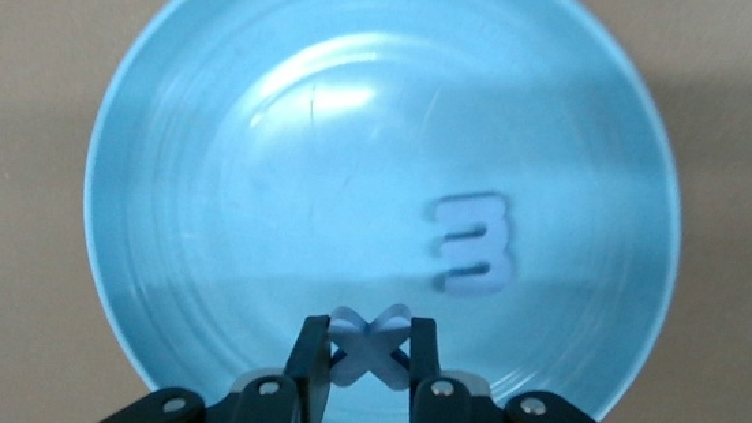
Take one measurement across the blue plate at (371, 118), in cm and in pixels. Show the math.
True size ≈ 19.1 cm
Edges: (89, 155), (674, 177)
Size in pixels = √((674 − 89)² + (177 − 155)²) = 585 px
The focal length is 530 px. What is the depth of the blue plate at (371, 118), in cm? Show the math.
Depth = focal length × true size ÷ size in pixels = 530 × 19.1 ÷ 585 = 17.3 cm
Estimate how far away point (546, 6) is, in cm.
15.9
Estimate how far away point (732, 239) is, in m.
0.189
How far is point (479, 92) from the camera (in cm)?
18.3
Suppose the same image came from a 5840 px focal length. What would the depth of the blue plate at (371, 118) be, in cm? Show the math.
Depth = focal length × true size ÷ size in pixels = 5840 × 19.1 ÷ 585 = 190.7 cm
